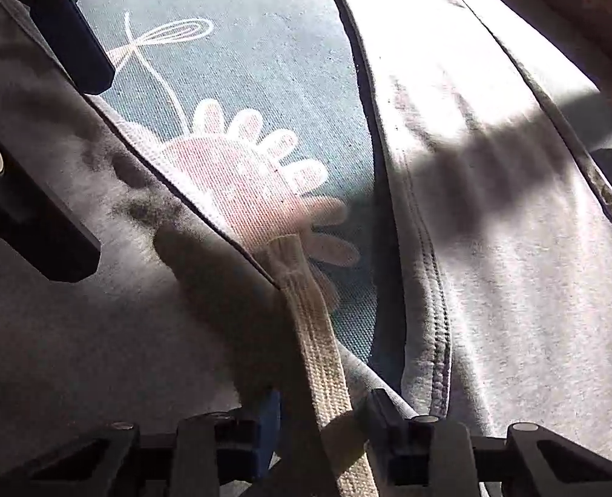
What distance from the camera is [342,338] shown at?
0.628 ft

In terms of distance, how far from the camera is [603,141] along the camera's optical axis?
395 millimetres

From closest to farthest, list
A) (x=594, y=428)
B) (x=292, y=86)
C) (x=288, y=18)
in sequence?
(x=594, y=428)
(x=292, y=86)
(x=288, y=18)

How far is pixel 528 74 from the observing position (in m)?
0.40

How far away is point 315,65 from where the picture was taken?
0.30 m

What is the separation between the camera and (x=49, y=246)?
0.10 meters

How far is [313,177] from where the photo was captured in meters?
0.24

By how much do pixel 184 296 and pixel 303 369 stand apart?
57 millimetres

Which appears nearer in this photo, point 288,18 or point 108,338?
point 108,338

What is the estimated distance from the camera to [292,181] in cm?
23.7

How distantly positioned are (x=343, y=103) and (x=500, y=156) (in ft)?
0.39

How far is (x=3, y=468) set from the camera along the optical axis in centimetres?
12.2

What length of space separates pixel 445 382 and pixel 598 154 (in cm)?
33.9

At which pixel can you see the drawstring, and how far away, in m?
(322, 350), 0.166 m

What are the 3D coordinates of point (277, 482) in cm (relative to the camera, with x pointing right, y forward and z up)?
(-1.1, 14.7, -8.3)

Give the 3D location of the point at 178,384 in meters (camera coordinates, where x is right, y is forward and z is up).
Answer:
(-0.048, 0.159, -0.050)

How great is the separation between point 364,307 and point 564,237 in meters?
0.17

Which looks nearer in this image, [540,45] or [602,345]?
[602,345]
